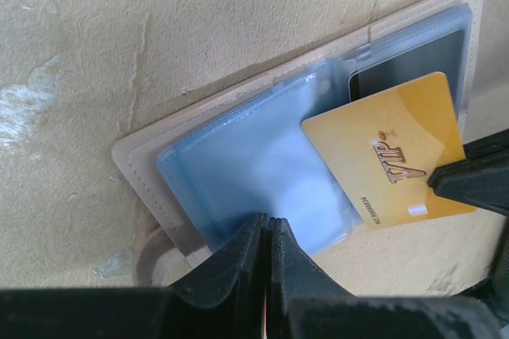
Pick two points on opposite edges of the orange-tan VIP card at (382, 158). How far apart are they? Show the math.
Real size ≈ 5.4 cm
Opposite edges: (331, 171), (460, 140)
Size in pixels = √((460 - 331)² + (171 - 140)²) = 133 px
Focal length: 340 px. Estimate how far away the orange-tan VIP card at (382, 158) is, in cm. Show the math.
Distance from the camera = focal length × real size / size in pixels = 340 × 5.4 / 133 = 13.8 cm
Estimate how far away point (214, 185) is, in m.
0.132
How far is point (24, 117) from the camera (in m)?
0.096
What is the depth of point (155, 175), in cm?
12.4
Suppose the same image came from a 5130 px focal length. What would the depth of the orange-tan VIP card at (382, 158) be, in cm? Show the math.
Distance from the camera = focal length × real size / size in pixels = 5130 × 5.4 / 133 = 208.3 cm
